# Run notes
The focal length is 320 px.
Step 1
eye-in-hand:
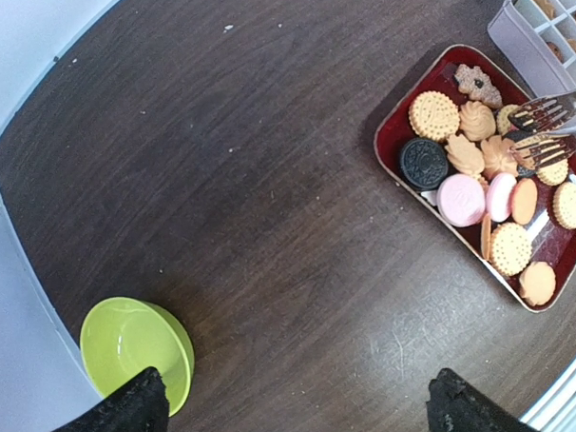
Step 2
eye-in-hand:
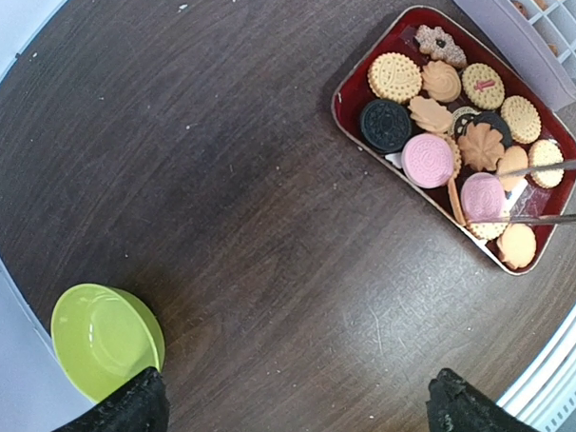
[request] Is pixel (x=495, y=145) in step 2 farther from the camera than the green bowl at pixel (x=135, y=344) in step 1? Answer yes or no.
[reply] No.
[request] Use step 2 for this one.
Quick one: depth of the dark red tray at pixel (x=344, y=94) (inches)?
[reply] 9.9
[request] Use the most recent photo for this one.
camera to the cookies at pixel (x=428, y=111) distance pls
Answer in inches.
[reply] 9.4
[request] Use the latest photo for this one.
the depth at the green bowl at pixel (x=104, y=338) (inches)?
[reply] 10.0
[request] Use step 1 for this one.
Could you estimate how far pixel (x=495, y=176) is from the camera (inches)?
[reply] 9.6
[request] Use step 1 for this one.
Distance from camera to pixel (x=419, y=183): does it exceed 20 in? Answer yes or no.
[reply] No.
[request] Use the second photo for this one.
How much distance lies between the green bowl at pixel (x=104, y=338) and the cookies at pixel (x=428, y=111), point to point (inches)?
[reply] 14.0
